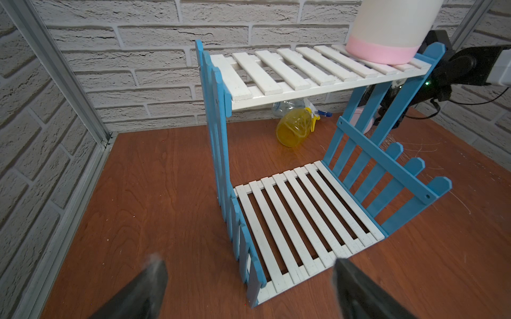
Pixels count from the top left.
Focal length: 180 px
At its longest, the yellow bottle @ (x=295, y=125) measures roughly 13.2 centimeters.
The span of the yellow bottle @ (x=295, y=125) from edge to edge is 8.6 centimeters.
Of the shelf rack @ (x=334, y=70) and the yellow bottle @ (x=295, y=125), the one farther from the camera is the yellow bottle.
